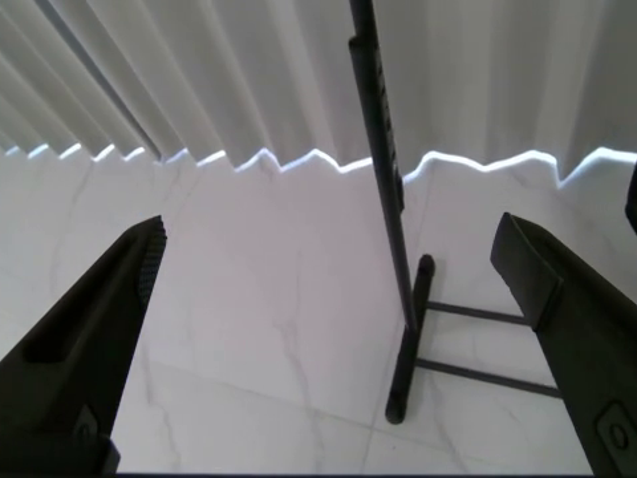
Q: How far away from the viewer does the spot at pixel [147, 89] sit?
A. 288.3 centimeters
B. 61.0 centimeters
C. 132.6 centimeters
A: C
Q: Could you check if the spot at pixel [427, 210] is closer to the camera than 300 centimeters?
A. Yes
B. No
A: A
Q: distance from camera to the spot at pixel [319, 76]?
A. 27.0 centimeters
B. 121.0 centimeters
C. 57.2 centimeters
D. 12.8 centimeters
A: B
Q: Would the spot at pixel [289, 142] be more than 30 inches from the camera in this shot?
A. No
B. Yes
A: B
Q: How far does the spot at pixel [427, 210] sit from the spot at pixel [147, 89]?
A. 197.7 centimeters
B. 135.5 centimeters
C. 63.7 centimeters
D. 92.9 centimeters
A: D
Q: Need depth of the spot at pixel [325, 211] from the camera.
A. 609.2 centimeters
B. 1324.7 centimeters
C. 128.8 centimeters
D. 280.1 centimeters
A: C
